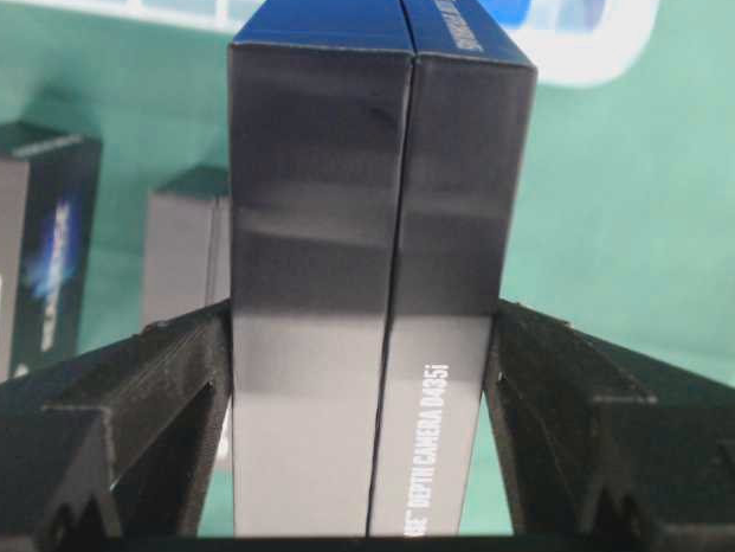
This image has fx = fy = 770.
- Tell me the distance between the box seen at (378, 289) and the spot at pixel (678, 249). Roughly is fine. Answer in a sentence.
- The straight-line distance between the box seen at (378, 289) and the spot at pixel (678, 249) is 364 millimetres.
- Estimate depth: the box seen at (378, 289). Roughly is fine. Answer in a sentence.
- The box seen at (378, 289) appears at a camera distance of 132 millimetres.
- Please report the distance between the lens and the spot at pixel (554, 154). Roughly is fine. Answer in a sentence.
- The z-distance from the camera to the spot at pixel (554, 154) is 436 millimetres.
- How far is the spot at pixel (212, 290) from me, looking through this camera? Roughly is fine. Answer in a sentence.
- The spot at pixel (212, 290) has a depth from the camera of 367 millimetres.
